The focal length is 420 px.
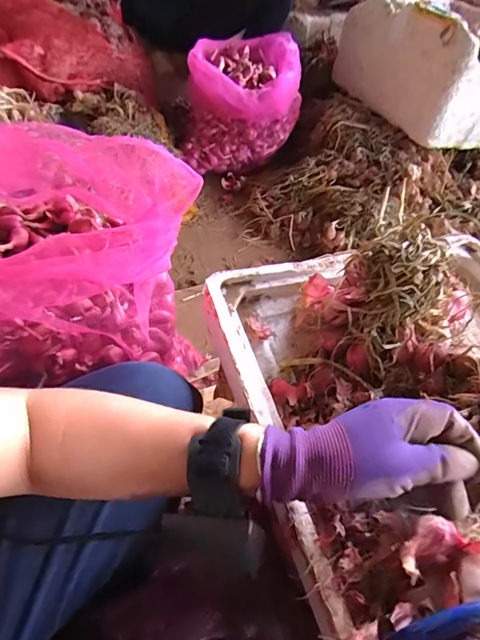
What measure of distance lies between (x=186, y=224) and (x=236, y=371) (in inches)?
32.51

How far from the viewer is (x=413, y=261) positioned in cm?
40.2

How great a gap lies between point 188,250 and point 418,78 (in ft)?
2.63

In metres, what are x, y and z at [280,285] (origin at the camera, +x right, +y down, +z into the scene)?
(0.050, -0.042, 0.519)

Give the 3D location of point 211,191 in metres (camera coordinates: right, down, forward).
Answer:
(-0.087, -0.388, 1.278)

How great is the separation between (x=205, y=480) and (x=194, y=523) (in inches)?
1.37

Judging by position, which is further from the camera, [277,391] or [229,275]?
[229,275]

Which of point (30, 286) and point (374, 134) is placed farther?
point (374, 134)

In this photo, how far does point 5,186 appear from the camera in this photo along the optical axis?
20.53 inches

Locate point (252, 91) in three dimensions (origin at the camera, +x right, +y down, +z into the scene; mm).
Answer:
(35, -620, 1147)

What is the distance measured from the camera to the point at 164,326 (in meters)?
0.52

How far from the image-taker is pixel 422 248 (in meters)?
0.41

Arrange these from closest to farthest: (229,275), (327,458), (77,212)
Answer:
1. (327,458)
2. (229,275)
3. (77,212)

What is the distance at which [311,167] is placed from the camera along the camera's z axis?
3.936ft

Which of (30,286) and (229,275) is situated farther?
(229,275)

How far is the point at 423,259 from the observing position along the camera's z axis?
15.68 inches

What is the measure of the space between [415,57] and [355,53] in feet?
1.00

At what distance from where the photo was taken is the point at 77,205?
55.7cm

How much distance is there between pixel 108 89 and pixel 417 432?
130.1 centimetres

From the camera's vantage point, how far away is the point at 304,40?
1.52m

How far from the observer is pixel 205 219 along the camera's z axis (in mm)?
1220

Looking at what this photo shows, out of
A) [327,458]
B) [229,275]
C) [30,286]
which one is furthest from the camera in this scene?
[229,275]

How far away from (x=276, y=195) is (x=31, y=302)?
0.89 m
